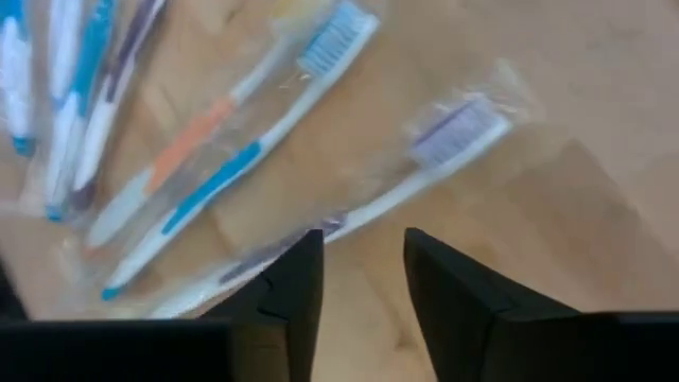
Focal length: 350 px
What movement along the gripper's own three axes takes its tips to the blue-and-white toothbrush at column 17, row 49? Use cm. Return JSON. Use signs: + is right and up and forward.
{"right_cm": -18.2, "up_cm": 6.1, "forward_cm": 10.1}
